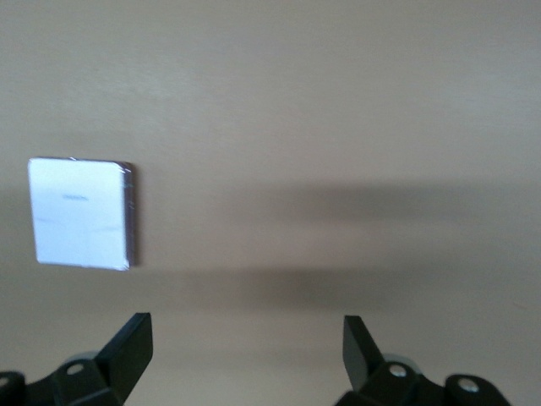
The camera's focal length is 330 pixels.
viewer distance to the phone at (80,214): 25.5 centimetres
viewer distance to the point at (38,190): 25.3 centimetres
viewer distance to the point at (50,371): 29.6 centimetres
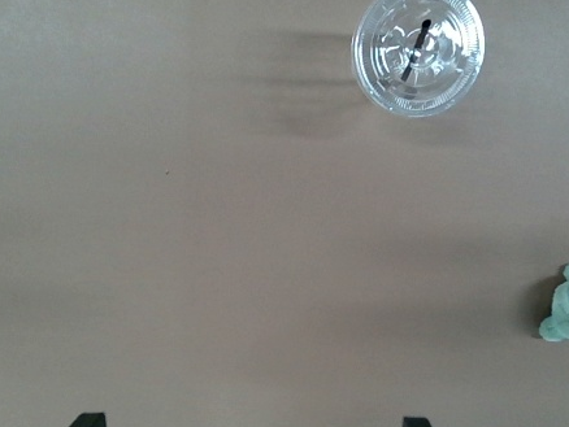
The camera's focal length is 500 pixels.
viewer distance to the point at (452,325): 57.5 centimetres
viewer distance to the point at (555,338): 55.8 centimetres
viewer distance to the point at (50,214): 54.1 centimetres
